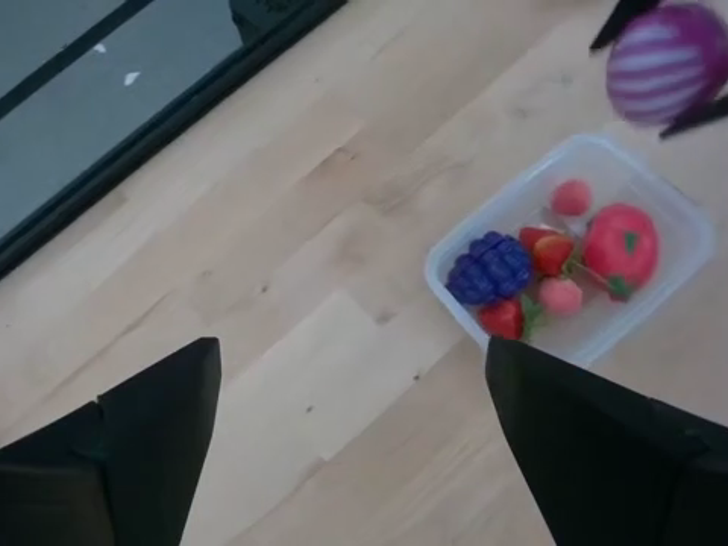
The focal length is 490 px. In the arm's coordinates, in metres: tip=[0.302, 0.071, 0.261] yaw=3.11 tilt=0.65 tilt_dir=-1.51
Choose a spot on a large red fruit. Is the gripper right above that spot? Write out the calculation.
Large red fruit: at (621, 249)
Spot straight below the gripper: (355, 407)
Offset right in the picture ≈ 0.184 m
Offset up in the picture ≈ 0.101 m
Picture right, in the arm's axes = (cos(yaw), sin(yaw)) = (cos(3.11), sin(3.11)) = (-1.000, 0.032)
Picture up, in the arm's axes = (-sin(yaw), cos(yaw)) = (-0.032, -1.000)
Move = offset right × picture right + offset up × picture up = 0.184 × (-1.000, 0.032) + 0.101 × (-0.032, -1.000) = (-0.187, -0.095) m
Target = tip + move = (0.302, 0.071) + (-0.187, -0.095) = (0.115, -0.024) m
Length of the move = √((-0.187)² + (-0.095)²) = 0.210 m
Lined up (within 0.02 m)? 0.210 ≥ 0.02, so no
